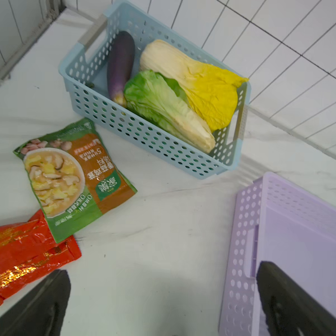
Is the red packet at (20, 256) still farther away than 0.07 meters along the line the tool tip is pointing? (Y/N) Y
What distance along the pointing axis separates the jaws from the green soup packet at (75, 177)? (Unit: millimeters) 175 millimeters in the pointing direction.
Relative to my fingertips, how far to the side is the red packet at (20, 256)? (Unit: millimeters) 155 millimeters to the left.
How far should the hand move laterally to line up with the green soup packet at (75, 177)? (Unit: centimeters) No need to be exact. Estimate: 11 centimeters to the left.
